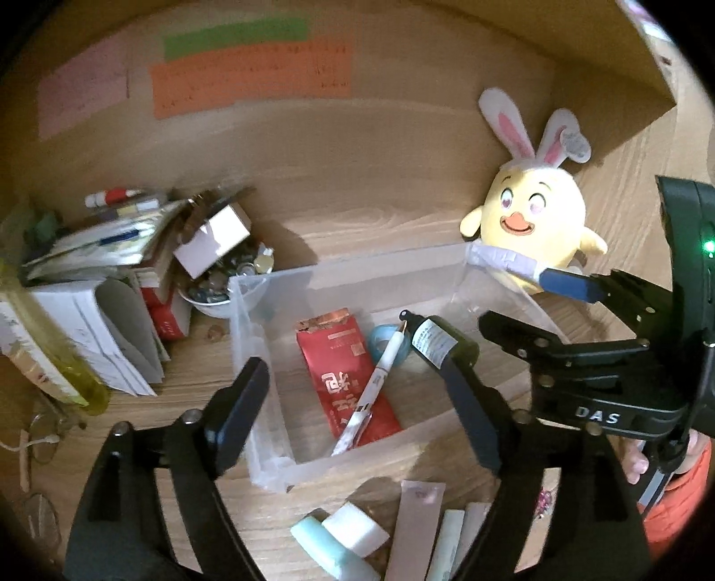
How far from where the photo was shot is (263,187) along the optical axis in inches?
10.89

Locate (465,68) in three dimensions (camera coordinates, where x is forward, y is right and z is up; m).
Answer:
(0.234, 0.133, 0.270)

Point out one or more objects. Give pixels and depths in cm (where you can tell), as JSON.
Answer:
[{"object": "bowl", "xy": [212, 301], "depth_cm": 22.8}, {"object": "white pen", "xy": [370, 389], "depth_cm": 20.5}, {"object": "red packet", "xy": [344, 380], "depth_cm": 22.0}, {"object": "blue tape ring", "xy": [380, 339]}, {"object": "clear plastic bin", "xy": [267, 286]}, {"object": "dark green bottle", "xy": [440, 342], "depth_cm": 21.9}]

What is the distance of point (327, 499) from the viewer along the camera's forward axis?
157 millimetres

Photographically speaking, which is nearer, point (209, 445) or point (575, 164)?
point (209, 445)

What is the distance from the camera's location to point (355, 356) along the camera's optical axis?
22.9 centimetres

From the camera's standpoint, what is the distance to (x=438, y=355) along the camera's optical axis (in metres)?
0.21

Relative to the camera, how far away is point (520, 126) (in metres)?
0.26

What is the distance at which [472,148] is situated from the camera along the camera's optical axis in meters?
0.32

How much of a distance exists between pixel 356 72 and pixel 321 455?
35.6 centimetres

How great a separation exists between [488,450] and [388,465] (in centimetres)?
14.7

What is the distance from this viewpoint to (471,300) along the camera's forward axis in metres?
0.31

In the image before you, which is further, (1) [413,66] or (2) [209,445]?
(1) [413,66]

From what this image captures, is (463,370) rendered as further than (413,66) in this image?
No

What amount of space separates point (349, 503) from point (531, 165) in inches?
15.50

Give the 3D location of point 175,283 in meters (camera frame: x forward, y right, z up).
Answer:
(0.228, -0.178, 0.005)

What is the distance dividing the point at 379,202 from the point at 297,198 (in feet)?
0.34

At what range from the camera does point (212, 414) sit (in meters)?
0.07
